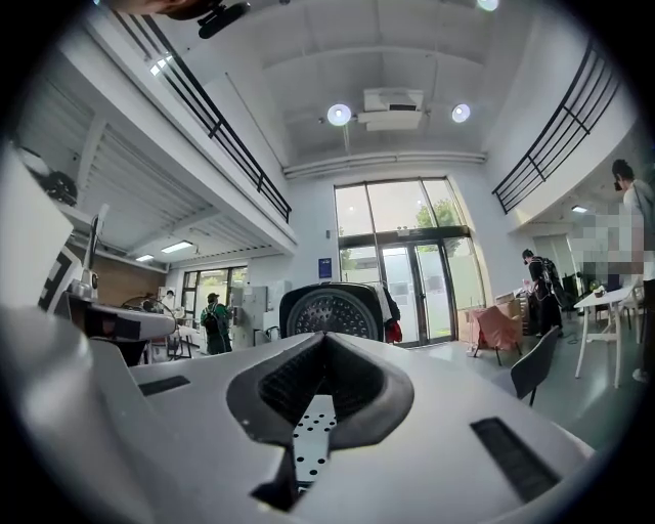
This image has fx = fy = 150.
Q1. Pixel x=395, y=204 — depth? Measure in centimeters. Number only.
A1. 381.6

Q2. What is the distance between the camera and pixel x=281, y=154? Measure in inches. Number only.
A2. 141.0

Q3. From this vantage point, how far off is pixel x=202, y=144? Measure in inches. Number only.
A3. 43.5

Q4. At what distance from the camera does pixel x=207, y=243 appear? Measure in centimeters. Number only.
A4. 321.4

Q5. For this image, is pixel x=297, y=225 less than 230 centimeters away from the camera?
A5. Nope.

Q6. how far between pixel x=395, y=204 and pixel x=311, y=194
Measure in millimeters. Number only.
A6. 2295

